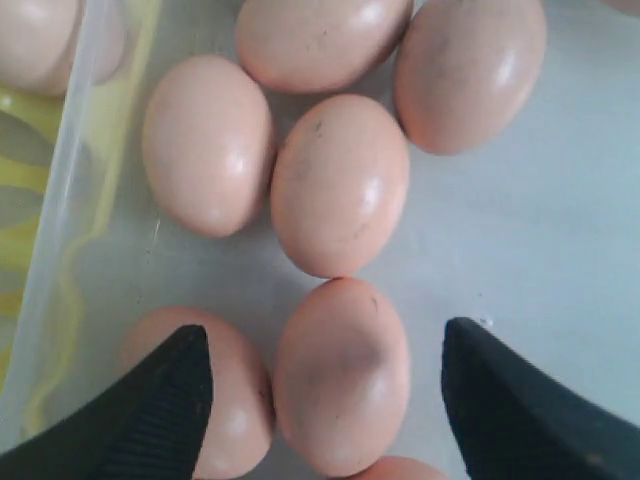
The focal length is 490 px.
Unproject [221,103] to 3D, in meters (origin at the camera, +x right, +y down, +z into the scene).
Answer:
(-0.027, -0.033, 0.140)

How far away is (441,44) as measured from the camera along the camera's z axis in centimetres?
13.4

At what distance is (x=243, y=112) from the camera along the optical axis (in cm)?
14.1

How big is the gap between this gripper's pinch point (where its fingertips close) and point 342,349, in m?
0.018

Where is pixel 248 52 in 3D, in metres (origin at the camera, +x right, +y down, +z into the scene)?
(-0.021, -0.050, 0.147)

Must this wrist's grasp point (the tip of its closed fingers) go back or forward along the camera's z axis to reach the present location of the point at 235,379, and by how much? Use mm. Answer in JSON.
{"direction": "forward", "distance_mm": 24}

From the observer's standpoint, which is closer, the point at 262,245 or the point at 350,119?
the point at 350,119

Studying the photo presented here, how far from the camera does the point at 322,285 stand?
151 millimetres

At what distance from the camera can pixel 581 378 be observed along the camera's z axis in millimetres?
176

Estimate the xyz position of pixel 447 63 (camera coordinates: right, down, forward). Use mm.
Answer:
(35, -42, 134)

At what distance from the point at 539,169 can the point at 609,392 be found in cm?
8.2

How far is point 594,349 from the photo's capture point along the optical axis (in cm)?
17.5

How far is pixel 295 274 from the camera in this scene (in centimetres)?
18.6

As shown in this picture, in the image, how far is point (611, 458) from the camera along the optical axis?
6.3 centimetres

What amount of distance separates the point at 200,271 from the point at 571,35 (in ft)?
0.532

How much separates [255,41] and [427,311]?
110 mm

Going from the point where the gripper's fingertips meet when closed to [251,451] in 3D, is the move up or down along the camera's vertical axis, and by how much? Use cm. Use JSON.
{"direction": "down", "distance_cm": 3.4}

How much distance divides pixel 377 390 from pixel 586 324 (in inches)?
3.59

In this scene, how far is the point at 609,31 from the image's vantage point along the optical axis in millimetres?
179

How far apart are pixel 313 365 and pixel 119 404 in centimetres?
6.5

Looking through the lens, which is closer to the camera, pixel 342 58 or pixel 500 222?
pixel 342 58

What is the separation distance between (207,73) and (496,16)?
0.262 ft

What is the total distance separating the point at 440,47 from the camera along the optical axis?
0.134 metres

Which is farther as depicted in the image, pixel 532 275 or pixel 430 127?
pixel 532 275

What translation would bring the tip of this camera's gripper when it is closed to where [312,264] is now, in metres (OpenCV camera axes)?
(-0.003, -0.021, 0.021)
